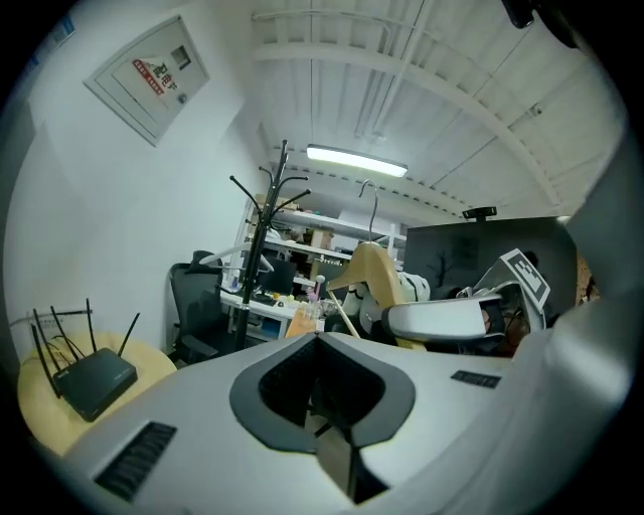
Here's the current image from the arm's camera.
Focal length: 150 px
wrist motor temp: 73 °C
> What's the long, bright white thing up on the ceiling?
It's a ceiling light that's switched on.
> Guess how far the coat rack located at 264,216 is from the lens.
Roughly 2.1 ft
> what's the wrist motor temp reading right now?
73 °C
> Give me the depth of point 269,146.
Roughly 6.9 ft
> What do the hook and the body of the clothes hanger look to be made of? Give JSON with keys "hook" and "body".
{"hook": "metal", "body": "wood"}
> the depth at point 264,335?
Roughly 5.9 ft
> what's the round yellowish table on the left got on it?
a black box with antennas
